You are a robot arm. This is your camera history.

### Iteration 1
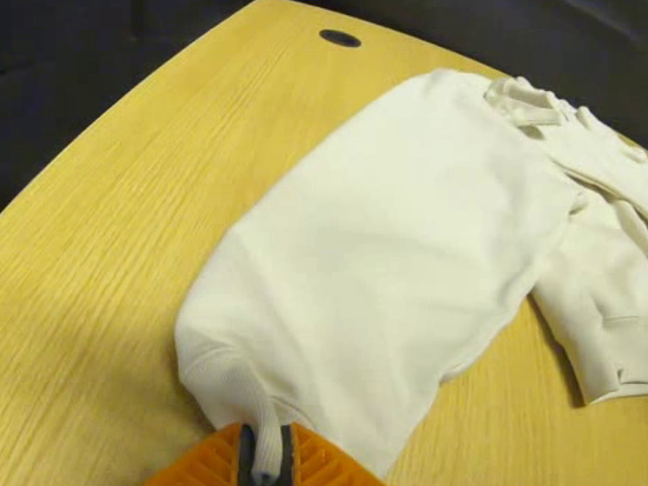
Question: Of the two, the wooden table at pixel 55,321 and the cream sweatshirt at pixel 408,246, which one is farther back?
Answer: cream sweatshirt


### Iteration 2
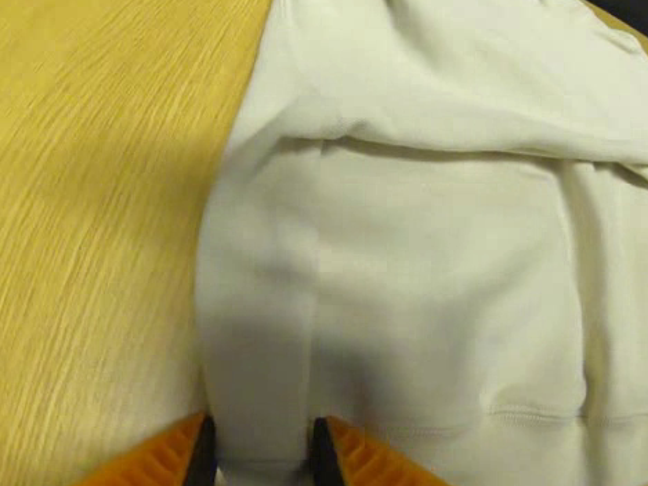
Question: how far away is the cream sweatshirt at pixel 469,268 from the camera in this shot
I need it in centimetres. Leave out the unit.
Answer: 18.2

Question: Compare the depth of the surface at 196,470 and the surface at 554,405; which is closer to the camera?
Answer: surface at 196,470

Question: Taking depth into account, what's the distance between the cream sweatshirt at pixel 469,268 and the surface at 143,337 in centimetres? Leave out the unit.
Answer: 13.7

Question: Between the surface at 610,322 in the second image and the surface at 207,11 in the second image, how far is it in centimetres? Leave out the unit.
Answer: 30.7

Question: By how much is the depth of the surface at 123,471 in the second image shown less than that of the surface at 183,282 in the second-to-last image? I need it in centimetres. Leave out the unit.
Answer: 9.8

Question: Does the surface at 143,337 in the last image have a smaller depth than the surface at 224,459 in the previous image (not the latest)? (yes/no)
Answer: No.

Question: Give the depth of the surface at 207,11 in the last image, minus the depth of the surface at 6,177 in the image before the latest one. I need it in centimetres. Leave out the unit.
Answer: -32.5

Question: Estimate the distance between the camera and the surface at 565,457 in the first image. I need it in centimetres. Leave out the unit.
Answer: 18.2

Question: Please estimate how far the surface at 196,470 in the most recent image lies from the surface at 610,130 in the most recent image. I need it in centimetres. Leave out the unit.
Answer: 29.6

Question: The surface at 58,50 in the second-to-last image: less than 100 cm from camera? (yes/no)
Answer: Yes.

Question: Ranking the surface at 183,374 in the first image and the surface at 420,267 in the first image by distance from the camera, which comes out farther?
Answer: surface at 420,267 in the first image

